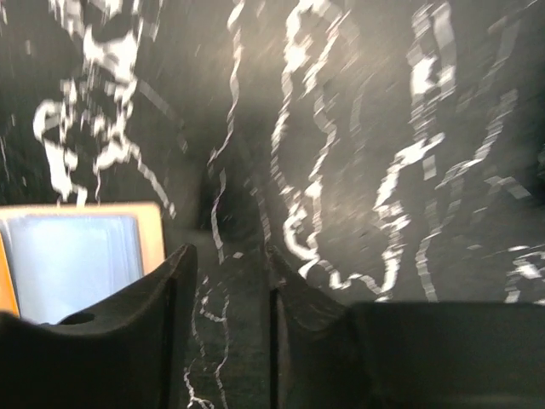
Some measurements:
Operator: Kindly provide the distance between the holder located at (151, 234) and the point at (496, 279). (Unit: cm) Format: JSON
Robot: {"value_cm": 20.5}
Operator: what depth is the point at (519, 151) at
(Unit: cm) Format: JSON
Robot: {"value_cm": 20.7}
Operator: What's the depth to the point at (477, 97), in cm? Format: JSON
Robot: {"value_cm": 19.9}
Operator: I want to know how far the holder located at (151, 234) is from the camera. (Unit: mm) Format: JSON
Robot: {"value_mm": 207}
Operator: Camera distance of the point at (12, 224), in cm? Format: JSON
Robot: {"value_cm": 19.7}
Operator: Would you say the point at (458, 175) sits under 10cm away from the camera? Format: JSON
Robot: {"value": false}
